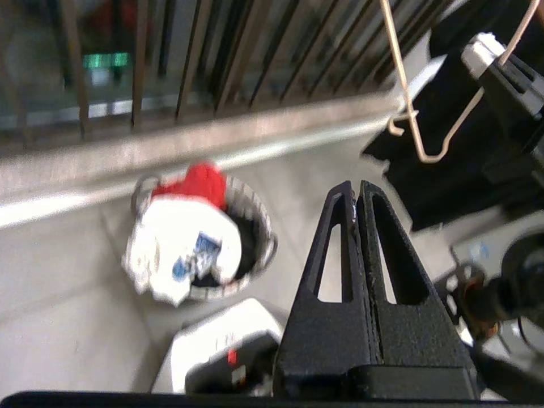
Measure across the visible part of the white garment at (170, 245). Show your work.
Physical size ≈ 28.3 cm
Endpoints: (133, 231), (236, 271)
Size in pixels = √((236 - 133)² + (271 - 231)²) = 110 px
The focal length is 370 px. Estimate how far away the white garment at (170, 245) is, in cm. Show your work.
Depth = focal length × physical size / size in pixels = 370 × 28.3 / 110 = 95.2 cm
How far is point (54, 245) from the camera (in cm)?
118.4
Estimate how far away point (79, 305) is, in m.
1.163
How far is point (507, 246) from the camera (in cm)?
167.3
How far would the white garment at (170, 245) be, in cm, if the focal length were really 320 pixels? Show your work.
Depth = focal length × physical size / size in pixels = 320 × 28.3 / 110 = 82.3 cm
